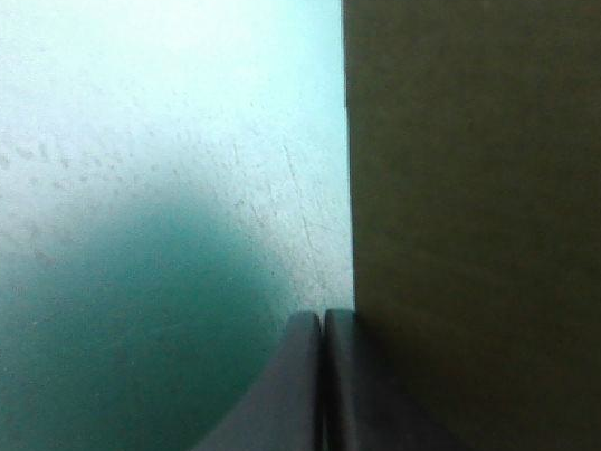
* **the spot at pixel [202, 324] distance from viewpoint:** 12.5 inches.
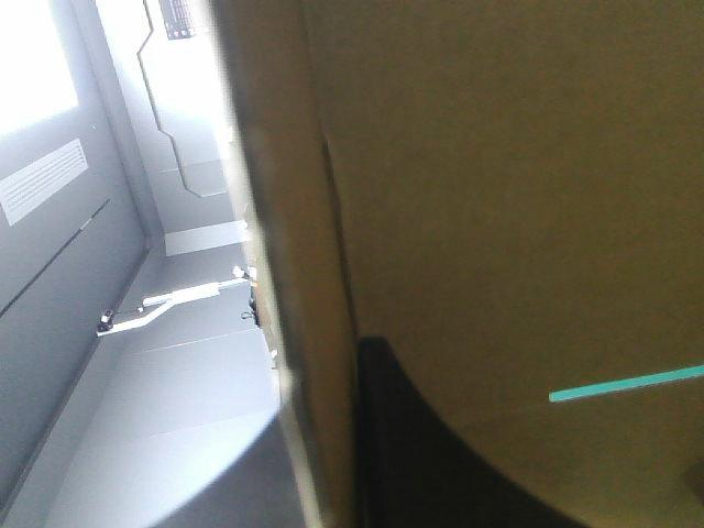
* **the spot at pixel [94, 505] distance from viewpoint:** 103.2 inches.
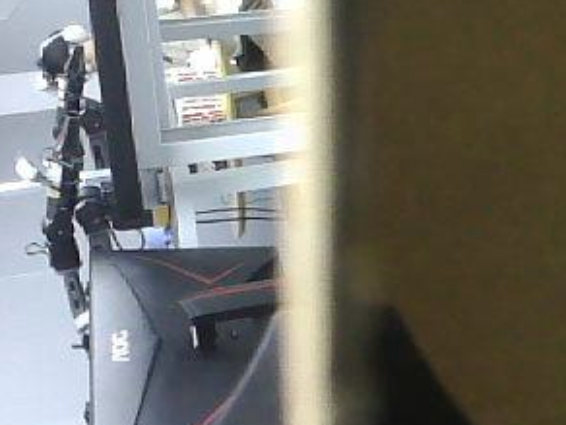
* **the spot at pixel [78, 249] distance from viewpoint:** 83.4 inches.
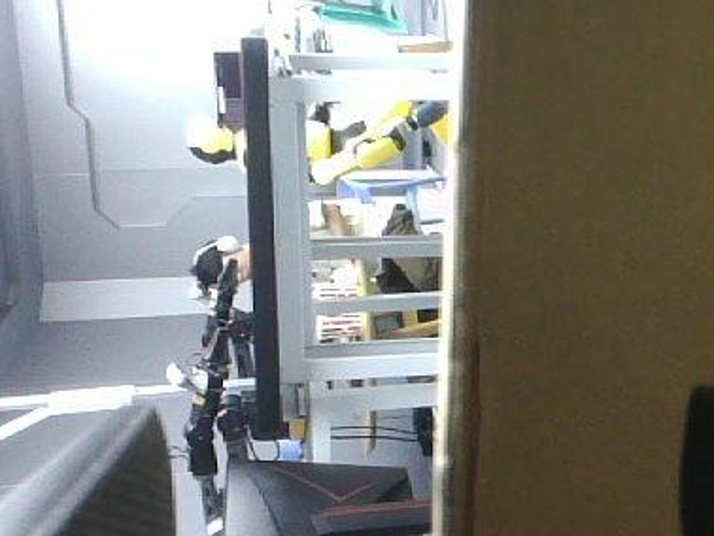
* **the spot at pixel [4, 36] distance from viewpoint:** 197.0 inches.
